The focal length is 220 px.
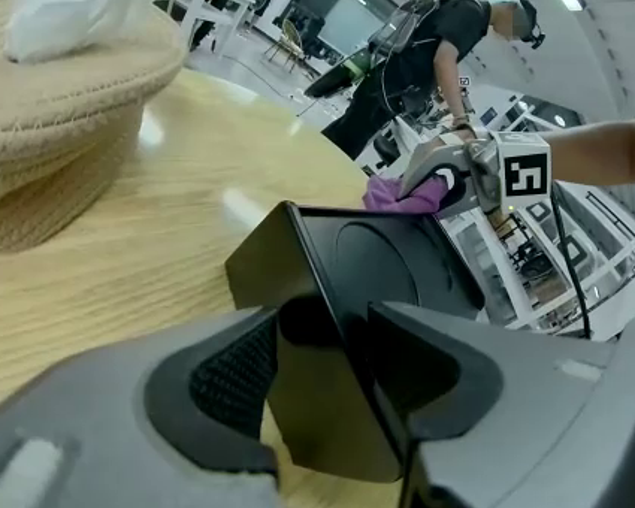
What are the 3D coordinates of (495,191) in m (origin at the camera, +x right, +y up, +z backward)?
(0.218, 0.065, -0.226)

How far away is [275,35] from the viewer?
12.045ft

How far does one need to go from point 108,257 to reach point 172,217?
0.163 feet

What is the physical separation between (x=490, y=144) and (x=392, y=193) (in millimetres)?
140

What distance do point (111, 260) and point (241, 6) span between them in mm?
2032

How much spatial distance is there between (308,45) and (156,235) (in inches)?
236.95

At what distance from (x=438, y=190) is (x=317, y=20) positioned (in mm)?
6107

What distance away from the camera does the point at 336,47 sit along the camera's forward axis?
3878 millimetres

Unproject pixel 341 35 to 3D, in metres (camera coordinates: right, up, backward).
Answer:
(0.587, 5.031, -3.682)

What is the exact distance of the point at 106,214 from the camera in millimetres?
107

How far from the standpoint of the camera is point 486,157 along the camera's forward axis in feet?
0.654

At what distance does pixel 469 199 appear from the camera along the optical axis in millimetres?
253

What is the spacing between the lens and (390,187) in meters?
0.295

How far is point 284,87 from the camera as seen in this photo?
248.9 cm

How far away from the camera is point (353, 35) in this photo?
3.655 metres

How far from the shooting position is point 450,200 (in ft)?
0.884

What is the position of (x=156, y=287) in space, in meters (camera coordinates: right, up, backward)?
(-0.091, -0.023, -0.116)
